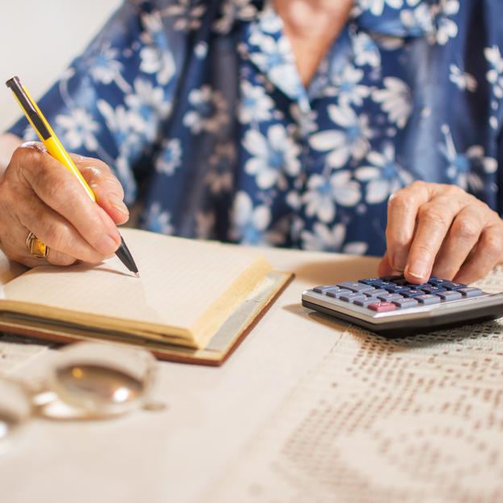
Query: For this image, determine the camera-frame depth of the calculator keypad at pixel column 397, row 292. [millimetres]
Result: Maybe 620 mm.
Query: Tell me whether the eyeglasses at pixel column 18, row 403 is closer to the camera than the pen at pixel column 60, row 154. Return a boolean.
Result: True
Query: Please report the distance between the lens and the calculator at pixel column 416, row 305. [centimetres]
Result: I'd say 59.6 cm.
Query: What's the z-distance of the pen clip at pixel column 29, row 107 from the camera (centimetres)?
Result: Maybe 65.4 cm.
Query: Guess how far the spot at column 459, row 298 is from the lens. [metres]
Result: Estimated at 0.605 m.
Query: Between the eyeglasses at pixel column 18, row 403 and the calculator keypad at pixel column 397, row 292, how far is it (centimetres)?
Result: Approximately 22.3 cm.
